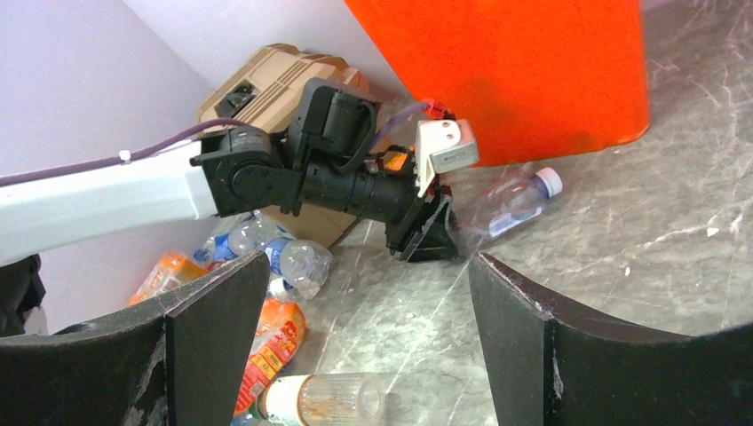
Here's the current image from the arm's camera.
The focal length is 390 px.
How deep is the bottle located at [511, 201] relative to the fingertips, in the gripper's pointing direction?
8.4 inches
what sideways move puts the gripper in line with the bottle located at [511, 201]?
right 6.0 inches
